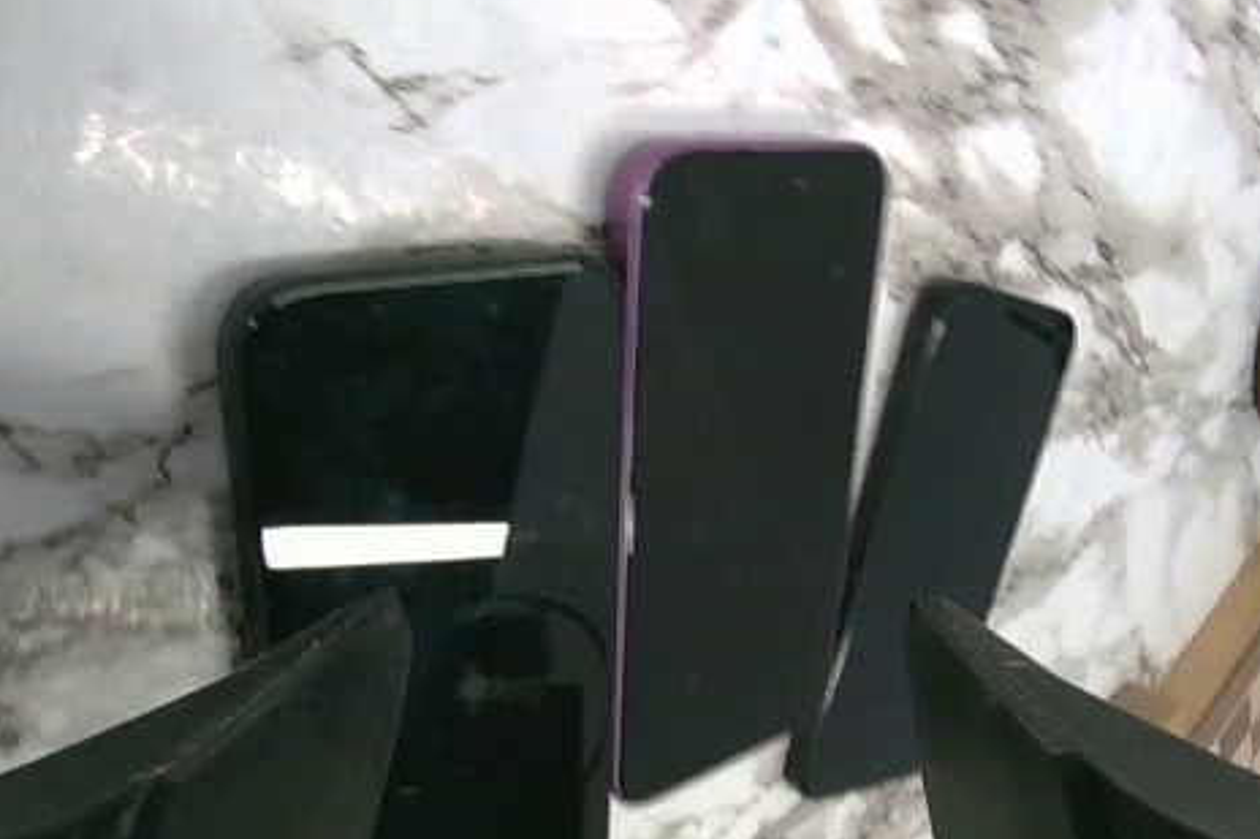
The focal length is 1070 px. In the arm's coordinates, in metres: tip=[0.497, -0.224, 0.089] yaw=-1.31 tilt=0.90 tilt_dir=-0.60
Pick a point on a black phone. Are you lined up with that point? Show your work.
Black phone: pixel (973, 395)
Going straight down, the gripper lands at: (456, 526)
Error right in the picture ≈ 0.154 m
Error up in the picture ≈ -0.003 m
Picture right, in the arm's axes = (cos(yaw), sin(yaw)) = (cos(-1.31), sin(-1.31)) = (0.258, -0.966)
Picture up, in the arm's axes = (-sin(yaw), cos(yaw)) = (0.966, 0.258)
Move = error right × picture right + error up × picture up = 0.154 × (0.258, -0.966) + (-0.003) × (0.966, 0.258) = (0.037, -0.150) m
New position = tip + move = (0.497, -0.224) + (0.037, -0.150) = (0.534, -0.374) m
Distance to move = √(0.037² + (-0.150)²) = 0.154 m
Lined up (within 0.02 m)? 0.154 ≥ 0.02, so no
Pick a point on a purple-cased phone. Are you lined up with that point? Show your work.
Purple-cased phone: pixel (634, 177)
Going straight down, the gripper lands at: (456, 526)
Error right in the picture ≈ 0.042 m
Error up in the picture ≈ 0.057 m
Picture right, in the arm's axes = (cos(yaw), sin(yaw)) = (cos(-1.31), sin(-1.31)) = (0.258, -0.966)
Picture up, in the arm's axes = (-sin(yaw), cos(yaw)) = (0.966, 0.258)
Move = error right × picture right + error up × picture up = 0.042 × (0.258, -0.966) + 0.057 × (0.966, 0.258) = (0.066, -0.026) m
New position = tip + move = (0.497, -0.224) + (0.066, -0.026) = (0.563, -0.250) m
Distance to move = √(0.066² + (-0.026)²) = 0.071 m
Lined up (within 0.02 m)? 0.071 ≥ 0.02, so no
